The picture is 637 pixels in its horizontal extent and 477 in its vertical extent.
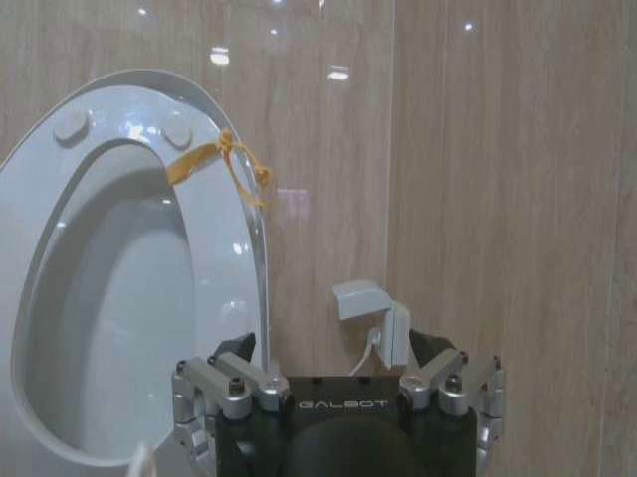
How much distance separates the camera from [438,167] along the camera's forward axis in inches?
25.46

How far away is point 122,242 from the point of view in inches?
18.35

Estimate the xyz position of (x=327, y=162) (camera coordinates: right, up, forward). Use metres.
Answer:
(0.015, 0.146, 0.778)

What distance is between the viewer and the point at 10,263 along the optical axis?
1.216ft

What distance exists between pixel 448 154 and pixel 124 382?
611 mm

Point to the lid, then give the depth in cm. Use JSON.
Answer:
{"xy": [129, 110], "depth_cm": 42.2}

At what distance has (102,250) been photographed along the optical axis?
449mm

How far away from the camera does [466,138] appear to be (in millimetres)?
553

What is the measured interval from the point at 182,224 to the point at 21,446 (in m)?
0.26

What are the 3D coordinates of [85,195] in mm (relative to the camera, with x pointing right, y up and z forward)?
(-309, 46, 414)

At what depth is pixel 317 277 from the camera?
2.504 feet

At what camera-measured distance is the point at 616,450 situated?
296 millimetres

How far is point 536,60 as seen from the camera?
0.41 metres

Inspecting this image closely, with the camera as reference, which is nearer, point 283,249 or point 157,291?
point 157,291

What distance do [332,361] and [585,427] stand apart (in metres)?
0.51

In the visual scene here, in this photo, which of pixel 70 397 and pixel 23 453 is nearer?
pixel 23 453

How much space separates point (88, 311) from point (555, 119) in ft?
2.07
